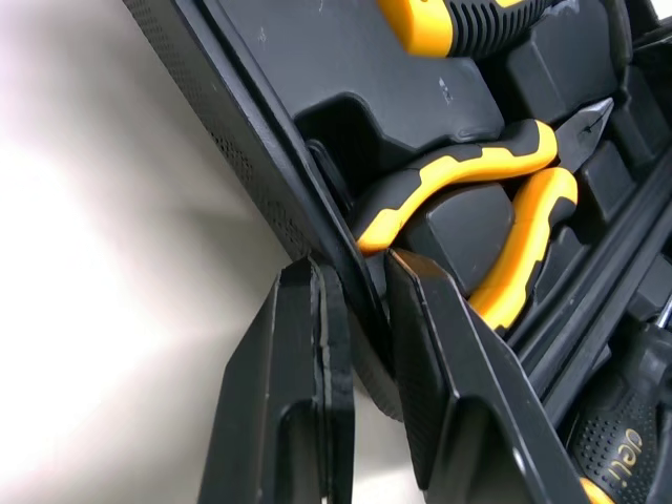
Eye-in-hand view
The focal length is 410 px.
depth of pixel (x=50, y=227): 0.10 m
closest between pixel (x=557, y=225) and pixel (x=643, y=460): Pixel (x=643, y=460)
pixel (x=39, y=308) or pixel (x=112, y=102) farther away: Pixel (x=112, y=102)
pixel (x=475, y=180) camera range: 0.12 m
pixel (x=485, y=105) camera range: 0.13 m
pixel (x=475, y=180)–pixel (x=643, y=460) distance: 0.09 m
